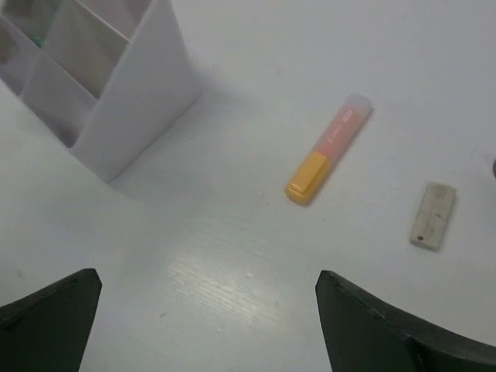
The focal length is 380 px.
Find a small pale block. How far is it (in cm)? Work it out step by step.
Location: (434, 216)
Endpoints: (422, 248), (442, 184)
Size in pixels = √((442 - 422)² + (248 - 184)²) = 67 px
True size ≈ 5.6 cm
Depth = focal length × true size / size in pixels = 380 × 5.6 / 67 = 31.8 cm
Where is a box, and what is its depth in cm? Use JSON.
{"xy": [144, 107], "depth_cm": 35.7}
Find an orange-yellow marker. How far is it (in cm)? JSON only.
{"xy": [329, 151], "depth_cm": 33.9}
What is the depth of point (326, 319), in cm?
13.7
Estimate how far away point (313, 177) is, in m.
0.331
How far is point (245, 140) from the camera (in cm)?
37.7
